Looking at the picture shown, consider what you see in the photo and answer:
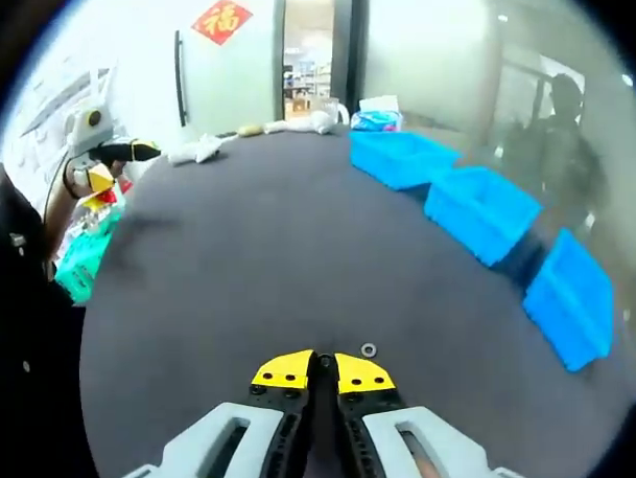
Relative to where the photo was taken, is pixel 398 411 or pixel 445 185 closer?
pixel 398 411

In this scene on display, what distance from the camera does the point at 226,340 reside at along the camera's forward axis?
0.429ft

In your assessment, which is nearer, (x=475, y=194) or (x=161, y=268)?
(x=161, y=268)

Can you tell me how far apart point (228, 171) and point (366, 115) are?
41.0cm

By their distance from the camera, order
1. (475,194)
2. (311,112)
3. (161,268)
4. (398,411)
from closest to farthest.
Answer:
(398,411) < (161,268) < (475,194) < (311,112)

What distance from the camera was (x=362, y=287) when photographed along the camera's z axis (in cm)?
16.8

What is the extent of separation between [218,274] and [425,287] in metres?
0.176

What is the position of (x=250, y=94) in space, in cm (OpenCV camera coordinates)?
(-49.7, -104.5, 129.9)

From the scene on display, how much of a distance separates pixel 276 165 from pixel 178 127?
4.850 feet

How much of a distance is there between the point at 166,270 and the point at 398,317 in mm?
209

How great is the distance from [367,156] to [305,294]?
24.2cm

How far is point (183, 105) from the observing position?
3.779 ft

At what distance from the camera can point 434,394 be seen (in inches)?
3.88

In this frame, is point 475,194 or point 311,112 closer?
point 475,194

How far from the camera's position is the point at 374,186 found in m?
0.297

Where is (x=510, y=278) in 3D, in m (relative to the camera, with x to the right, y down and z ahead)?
(0.204, 0.040, 0.167)

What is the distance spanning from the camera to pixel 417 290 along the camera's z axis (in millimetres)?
164

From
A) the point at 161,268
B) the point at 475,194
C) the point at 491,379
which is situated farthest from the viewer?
the point at 475,194

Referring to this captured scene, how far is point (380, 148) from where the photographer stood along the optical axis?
28.3 cm

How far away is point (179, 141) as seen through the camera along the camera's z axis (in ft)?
4.266

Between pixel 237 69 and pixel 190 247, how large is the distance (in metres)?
1.581

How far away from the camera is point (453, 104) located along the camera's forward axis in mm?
383

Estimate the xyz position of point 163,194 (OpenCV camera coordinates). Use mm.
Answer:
(-256, -77, 296)
